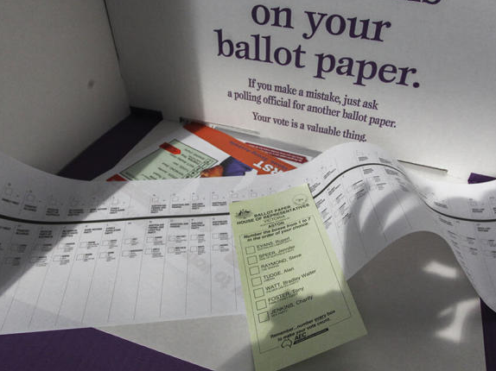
Question: Estimate depth: the green ballot paper at pixel x=290, y=279.
Answer: about 503mm

Question: Which is the closer of the two, the spot at x=281, y=59 or the spot at x=164, y=286?
Answer: the spot at x=164, y=286

Question: I'd like the distance from the camera to the spot at x=46, y=191.
Answer: about 576mm

Question: At what distance from the camera does the spot at x=456, y=95 appear?
Answer: about 576mm

